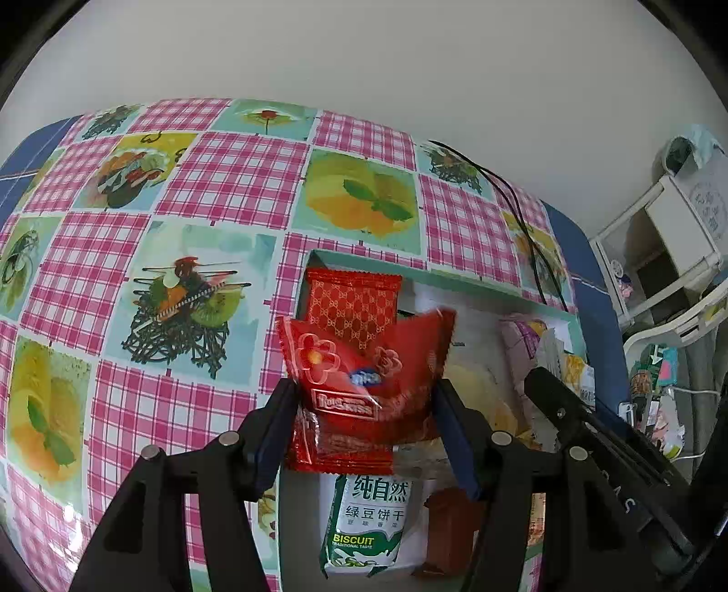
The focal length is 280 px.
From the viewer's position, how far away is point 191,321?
0.160 meters

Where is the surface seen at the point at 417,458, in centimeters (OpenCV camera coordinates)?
(3.1, 8.2, 14.1)

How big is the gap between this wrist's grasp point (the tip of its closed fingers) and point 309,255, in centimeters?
8.7

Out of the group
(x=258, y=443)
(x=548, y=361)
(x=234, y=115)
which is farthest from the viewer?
(x=234, y=115)

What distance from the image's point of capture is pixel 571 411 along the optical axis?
3.78 inches

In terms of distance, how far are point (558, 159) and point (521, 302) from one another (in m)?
0.325

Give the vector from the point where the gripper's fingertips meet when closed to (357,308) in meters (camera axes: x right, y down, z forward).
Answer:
(-0.003, -0.037, 0.030)

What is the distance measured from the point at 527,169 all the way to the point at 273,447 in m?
0.497

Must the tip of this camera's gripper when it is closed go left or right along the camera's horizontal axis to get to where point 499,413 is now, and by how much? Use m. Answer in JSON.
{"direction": "right", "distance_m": 0.088}

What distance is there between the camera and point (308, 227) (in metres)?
0.212

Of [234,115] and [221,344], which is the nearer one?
[221,344]

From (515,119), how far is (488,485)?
17.33 inches

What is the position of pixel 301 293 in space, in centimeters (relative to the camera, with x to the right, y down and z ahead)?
(-3.5, -1.1, 15.8)

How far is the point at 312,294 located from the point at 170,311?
0.333 feet

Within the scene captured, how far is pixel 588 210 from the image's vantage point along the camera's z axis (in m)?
0.410

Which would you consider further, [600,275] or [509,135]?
[600,275]

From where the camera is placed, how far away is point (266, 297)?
183 mm

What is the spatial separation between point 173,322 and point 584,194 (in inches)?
25.51

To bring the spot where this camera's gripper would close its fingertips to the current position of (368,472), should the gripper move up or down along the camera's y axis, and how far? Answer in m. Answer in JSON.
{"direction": "down", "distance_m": 0.051}

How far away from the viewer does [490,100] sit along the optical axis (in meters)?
0.269

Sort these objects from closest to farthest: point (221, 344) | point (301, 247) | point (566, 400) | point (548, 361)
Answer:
1. point (566, 400)
2. point (548, 361)
3. point (221, 344)
4. point (301, 247)

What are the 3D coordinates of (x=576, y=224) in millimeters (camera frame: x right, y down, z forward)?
(454, -189, 443)

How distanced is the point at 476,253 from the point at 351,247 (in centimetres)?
13.1

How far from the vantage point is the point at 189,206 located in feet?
0.611

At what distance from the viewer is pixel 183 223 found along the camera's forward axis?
0.592 feet

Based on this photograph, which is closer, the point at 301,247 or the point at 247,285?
the point at 247,285

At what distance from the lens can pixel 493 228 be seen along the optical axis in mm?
289
